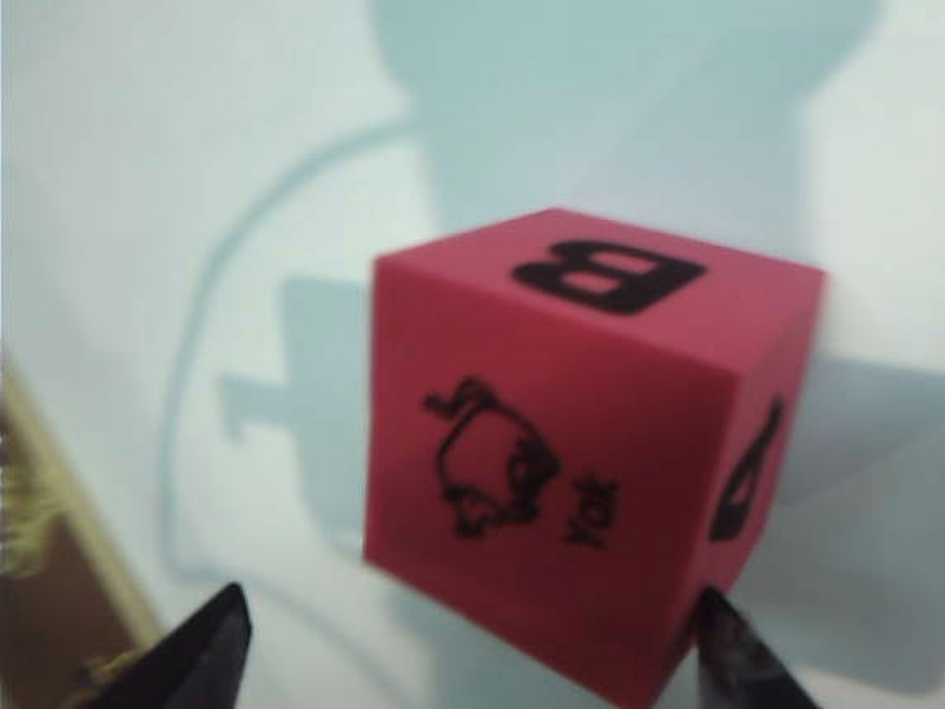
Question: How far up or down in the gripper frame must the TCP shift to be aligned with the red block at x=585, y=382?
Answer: Move 1.2 inches up.

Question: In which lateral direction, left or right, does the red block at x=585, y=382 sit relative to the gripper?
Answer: Confirmed: right.

